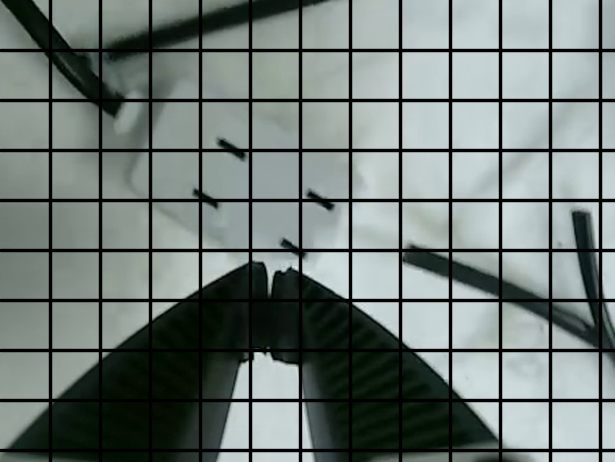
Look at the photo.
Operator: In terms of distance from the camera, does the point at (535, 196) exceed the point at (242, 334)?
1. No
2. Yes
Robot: 2
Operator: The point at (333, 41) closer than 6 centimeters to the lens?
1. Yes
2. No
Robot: 2
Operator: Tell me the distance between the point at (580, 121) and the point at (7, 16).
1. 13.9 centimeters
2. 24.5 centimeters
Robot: 1
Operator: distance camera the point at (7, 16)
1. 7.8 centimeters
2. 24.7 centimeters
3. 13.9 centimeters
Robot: 3
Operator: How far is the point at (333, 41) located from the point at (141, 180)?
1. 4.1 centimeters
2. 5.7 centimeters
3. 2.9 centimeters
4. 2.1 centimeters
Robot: 2
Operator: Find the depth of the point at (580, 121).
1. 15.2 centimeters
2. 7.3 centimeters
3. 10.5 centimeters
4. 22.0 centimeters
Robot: 1
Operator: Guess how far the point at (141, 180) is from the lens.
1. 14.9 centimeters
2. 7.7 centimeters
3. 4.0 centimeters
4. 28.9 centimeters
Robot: 1
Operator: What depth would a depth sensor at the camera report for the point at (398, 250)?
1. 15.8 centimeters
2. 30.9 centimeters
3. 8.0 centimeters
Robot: 1
